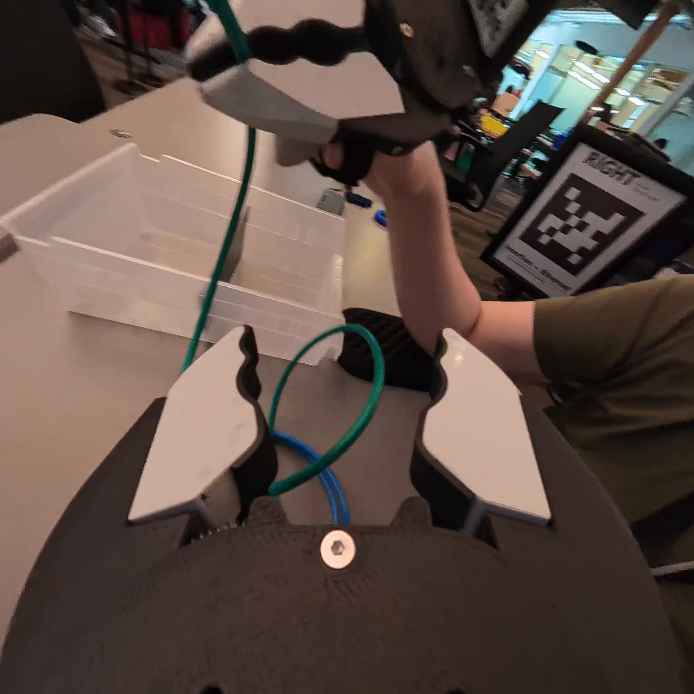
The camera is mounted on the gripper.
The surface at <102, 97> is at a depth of 839mm.
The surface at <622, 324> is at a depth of 299mm.
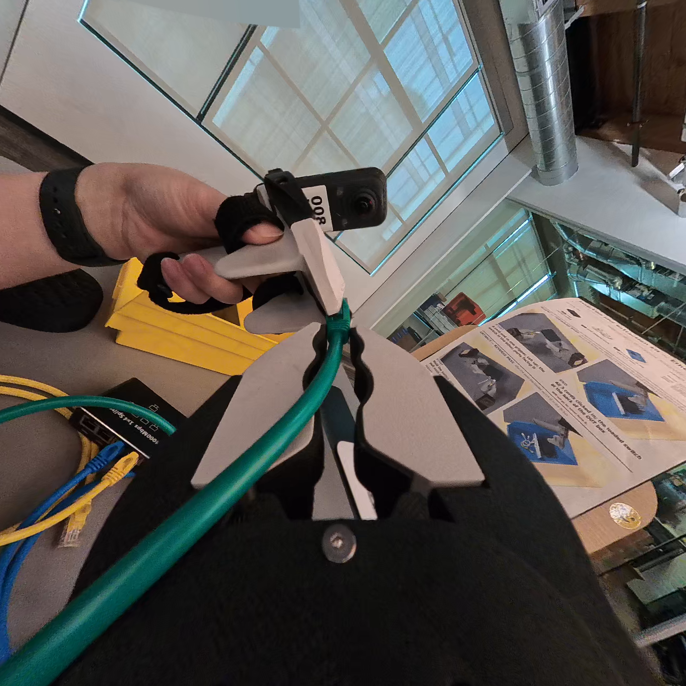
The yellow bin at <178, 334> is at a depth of 382mm.
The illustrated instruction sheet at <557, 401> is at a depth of 402mm.
